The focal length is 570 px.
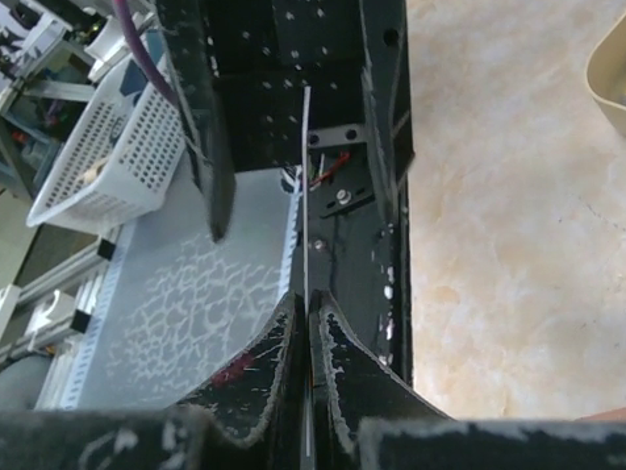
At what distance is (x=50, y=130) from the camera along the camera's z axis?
359.9cm

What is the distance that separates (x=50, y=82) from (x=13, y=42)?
504mm

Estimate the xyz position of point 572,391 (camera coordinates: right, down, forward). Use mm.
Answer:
(144, 86, 312)

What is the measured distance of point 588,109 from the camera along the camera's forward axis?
396mm

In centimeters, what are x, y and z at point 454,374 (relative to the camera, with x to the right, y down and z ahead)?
(9.2, 9.0, 36.9)

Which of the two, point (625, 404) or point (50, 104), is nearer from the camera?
point (625, 404)

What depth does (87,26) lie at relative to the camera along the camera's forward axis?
4.640 ft

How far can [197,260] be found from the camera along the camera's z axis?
0.674m

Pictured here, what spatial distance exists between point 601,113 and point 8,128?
3394mm

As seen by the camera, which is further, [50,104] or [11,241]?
[11,241]

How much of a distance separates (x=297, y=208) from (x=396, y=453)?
54.9 centimetres

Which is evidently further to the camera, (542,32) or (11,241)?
(11,241)

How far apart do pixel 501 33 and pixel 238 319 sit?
0.360 meters

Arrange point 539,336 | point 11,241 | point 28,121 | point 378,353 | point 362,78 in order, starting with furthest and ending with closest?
point 11,241 → point 28,121 → point 378,353 → point 539,336 → point 362,78

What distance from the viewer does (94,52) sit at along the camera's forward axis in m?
1.368

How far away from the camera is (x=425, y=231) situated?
1.477 ft

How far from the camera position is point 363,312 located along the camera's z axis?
0.451 meters

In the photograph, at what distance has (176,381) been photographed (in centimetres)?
57.4

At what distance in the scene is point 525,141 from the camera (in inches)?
16.63

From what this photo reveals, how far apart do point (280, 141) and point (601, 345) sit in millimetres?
209

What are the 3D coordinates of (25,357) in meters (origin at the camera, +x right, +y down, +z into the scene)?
(-0.427, 0.181, 0.853)

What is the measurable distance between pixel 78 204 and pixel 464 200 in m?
0.576

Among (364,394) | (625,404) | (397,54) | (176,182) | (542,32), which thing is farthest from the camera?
(176,182)
